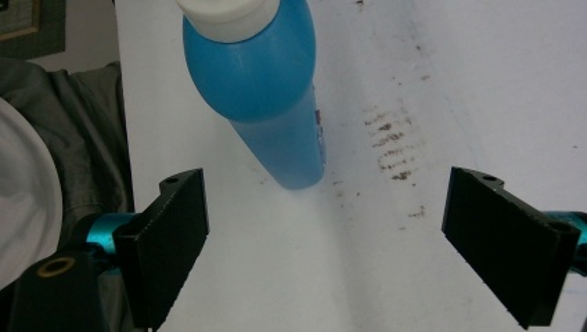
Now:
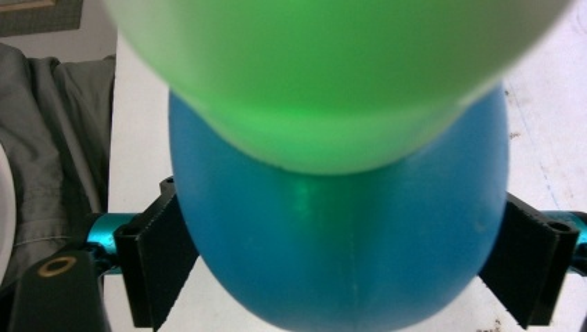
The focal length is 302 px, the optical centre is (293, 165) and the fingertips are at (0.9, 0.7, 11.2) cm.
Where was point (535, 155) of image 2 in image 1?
[441, 90]
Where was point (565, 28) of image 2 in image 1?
out of view
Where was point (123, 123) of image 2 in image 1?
[133, 110]
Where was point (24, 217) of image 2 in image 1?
[67, 190]
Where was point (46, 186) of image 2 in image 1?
[80, 166]
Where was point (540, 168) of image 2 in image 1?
[445, 98]
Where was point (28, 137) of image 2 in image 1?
[59, 131]
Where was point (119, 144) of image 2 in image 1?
[133, 124]
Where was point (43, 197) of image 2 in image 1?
[79, 174]
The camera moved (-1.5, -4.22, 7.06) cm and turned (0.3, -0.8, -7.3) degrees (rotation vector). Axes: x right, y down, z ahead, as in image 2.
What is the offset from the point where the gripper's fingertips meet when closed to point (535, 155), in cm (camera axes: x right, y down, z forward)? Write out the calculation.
In image 1: (441, 90)
Lens distortion: small
Without the rotation = (441, 90) rotated by (-0.3, 0.8, 7.3) degrees = (454, 111)
Shift in x = 454 - 535 = -81 px
Pixels from centre = 454 - 293 = 161 px
Depth = (focal length * move right - pixels from centre * move ahead) / shift = (302 * (-1.5) - 161 * 7.06) / (-81) = (-453 - 1136.66) / (-81) = -1589.66 / (-81) = 19.6 cm
Right of the camera ~ 15.9 cm
Down from the camera ~ -0.7 cm
Offset = (right, down, depth) - fingertips = (15.9, -0.7, 19.6) - (0.9, 0.7, 11.2) = (15.0, -1.4, 8.4) cm
Between the fingers? no
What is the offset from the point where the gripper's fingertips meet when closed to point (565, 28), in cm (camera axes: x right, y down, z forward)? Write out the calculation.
In image 1: out of view, so can't triangulate
Estimated depth ~ 21.9 cm
Right of the camera ~ 19.9 cm
Down from the camera ~ -10.0 cm
Offset = (right, down, depth) - fingertips = (19.9, -10.0, 21.9) - (0.9, 0.7, 11.2) = (19.0, -10.7, 10.7) cm
Between the fingers? no
